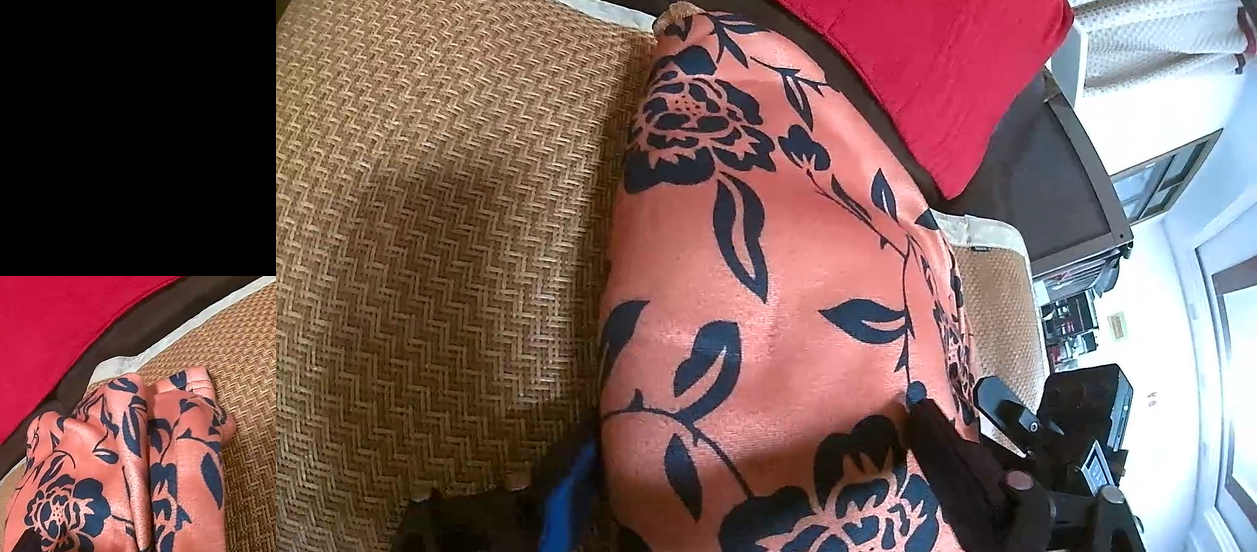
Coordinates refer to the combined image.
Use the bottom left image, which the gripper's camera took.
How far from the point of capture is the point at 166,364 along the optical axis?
26.1cm

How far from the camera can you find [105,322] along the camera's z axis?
0.337 metres

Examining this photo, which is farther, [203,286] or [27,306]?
[27,306]

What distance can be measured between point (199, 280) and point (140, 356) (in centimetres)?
13.4

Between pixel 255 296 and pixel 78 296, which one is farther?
pixel 78 296

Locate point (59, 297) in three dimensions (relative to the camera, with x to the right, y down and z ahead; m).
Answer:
(-0.118, -0.194, 0.346)

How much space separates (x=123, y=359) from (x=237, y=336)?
0.178m

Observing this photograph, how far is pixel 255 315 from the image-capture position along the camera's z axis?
0.197 metres

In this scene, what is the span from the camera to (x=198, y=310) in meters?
0.290

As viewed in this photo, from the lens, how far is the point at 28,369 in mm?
419

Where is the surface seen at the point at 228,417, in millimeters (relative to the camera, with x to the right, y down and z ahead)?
(61, 0, 157)

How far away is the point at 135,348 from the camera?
13.31 inches

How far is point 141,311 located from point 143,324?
0.019 m

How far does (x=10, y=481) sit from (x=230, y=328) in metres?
0.484

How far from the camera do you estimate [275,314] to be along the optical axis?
0.179 meters

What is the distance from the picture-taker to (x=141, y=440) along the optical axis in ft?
0.403

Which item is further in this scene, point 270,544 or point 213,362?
point 213,362

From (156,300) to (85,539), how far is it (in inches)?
11.73

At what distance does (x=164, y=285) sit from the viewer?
289 millimetres

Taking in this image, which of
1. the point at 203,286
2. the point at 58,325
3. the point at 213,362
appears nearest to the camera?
the point at 213,362

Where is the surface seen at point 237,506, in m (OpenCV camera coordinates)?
(0.061, 0.052, 0.128)

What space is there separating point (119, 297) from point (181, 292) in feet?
0.282

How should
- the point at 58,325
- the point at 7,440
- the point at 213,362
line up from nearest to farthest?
the point at 213,362 → the point at 58,325 → the point at 7,440
